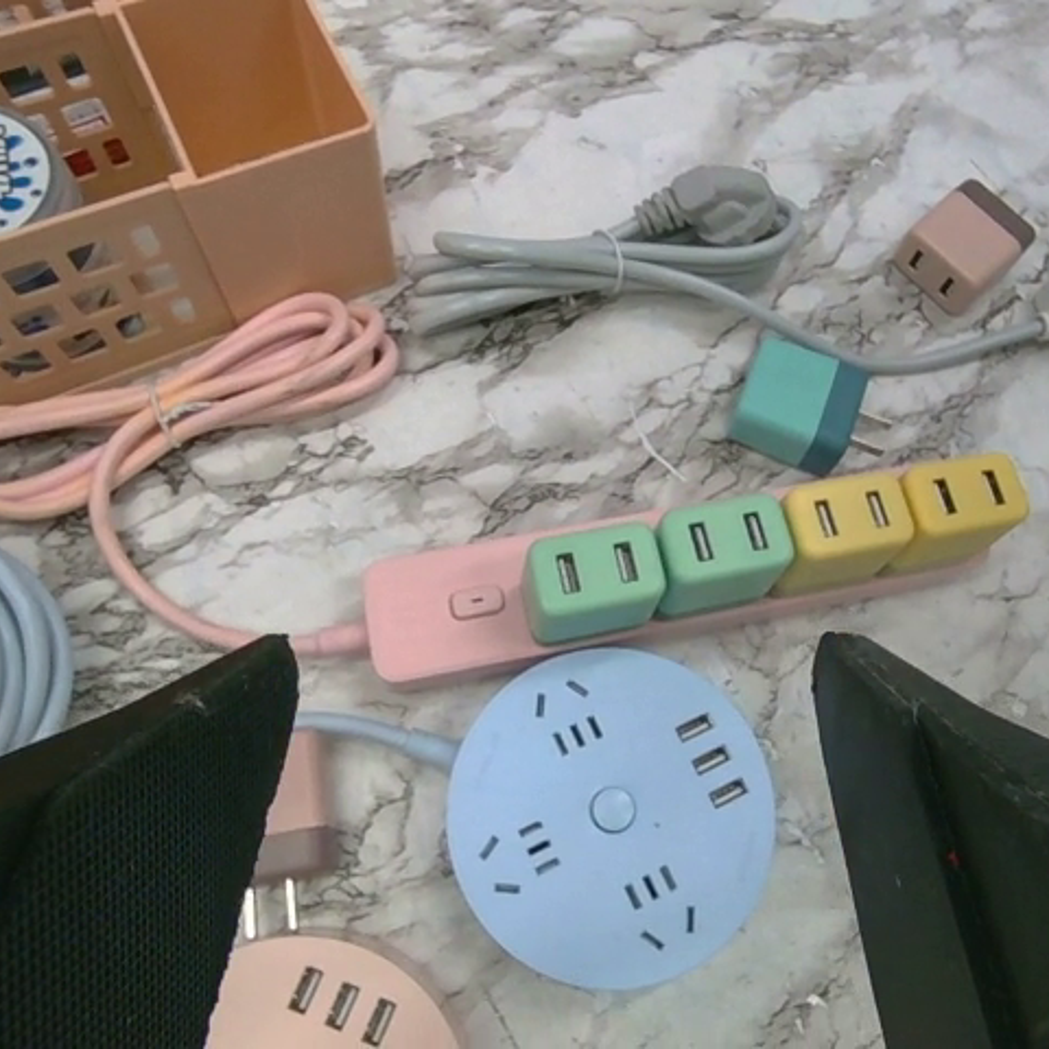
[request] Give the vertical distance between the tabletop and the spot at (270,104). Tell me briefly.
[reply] Relative to the tabletop, the height of the spot at (270,104) is 1.1 inches.
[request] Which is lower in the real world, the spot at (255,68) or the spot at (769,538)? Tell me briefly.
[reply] The one that's lower is the spot at (255,68).
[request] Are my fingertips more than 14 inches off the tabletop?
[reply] No
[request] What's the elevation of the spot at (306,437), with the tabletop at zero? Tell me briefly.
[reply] Measured up from the tabletop, the spot at (306,437) is at 0.0 inches.
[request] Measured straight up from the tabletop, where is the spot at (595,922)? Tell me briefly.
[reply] The spot at (595,922) is 1.1 inches above the tabletop.
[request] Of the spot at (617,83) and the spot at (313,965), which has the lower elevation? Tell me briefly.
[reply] The one that's lower is the spot at (617,83).
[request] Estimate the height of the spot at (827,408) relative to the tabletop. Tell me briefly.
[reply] Relative to the tabletop, the height of the spot at (827,408) is 1.1 inches.
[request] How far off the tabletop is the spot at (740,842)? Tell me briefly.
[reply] The spot at (740,842) is 1.1 inches above the tabletop.
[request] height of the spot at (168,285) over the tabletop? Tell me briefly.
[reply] The spot at (168,285) is 1.6 inches above the tabletop.
